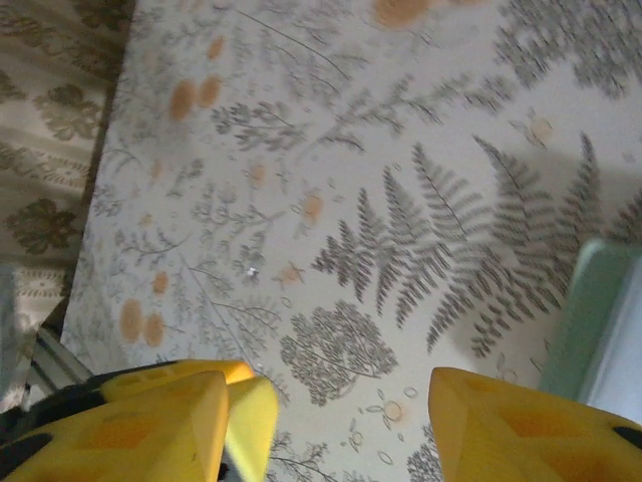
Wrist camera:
Operator: If the jaws kept going straight ahead, would they pass within 5 centimetres of the card holder at (x=602, y=316)? Reply YES or NO.
Robot: NO
Operator: How far in front of the end effector tip, along its axis, is the card holder at (x=602, y=316) in centimeters? Leave out the unit.
Robot: 4.2
